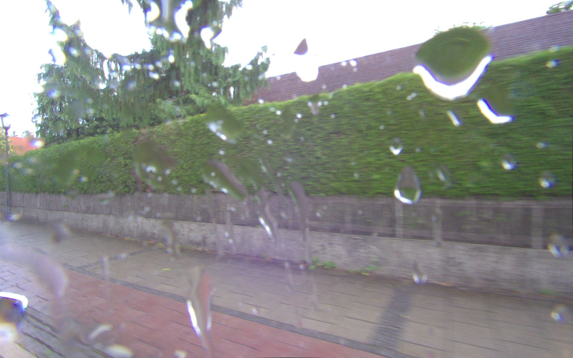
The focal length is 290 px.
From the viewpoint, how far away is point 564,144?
10.1ft

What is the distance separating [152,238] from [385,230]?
16.7ft

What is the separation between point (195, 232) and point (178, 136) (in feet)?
6.53

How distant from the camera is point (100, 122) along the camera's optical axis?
14.1 metres

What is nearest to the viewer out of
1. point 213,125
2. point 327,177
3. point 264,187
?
point 327,177

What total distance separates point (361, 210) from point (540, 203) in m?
1.99

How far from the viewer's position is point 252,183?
5127mm

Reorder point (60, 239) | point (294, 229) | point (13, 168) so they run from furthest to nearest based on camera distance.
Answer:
point (13, 168), point (60, 239), point (294, 229)

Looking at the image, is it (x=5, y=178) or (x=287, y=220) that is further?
(x=5, y=178)

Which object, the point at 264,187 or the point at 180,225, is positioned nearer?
the point at 264,187

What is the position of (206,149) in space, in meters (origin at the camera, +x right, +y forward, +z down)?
(-1.56, 5.66, -0.65)

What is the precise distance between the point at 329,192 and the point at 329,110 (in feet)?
3.86

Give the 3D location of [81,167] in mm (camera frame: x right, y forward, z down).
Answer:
(-5883, 8385, -457)

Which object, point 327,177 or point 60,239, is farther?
point 60,239

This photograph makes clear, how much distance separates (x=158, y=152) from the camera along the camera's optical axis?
648 centimetres

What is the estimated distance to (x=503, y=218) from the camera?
3.42 meters

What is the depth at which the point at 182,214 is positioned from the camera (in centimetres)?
639

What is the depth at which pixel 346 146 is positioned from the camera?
13.8ft

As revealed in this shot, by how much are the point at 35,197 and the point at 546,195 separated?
46.7 feet

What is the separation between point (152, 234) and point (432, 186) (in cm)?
575

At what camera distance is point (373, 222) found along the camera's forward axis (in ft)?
13.4

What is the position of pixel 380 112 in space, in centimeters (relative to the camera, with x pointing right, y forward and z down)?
(128, 399, -94)

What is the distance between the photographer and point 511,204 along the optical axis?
3372 millimetres
